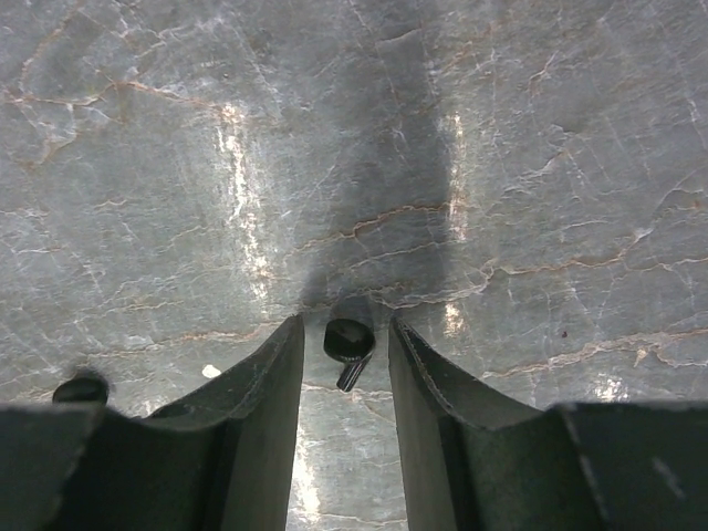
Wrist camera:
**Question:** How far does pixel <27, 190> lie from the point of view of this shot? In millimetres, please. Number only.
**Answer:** 142

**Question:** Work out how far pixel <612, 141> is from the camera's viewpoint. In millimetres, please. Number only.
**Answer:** 124

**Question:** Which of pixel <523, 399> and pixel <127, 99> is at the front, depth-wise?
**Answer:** pixel <127, 99>

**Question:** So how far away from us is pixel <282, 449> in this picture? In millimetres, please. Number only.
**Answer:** 98

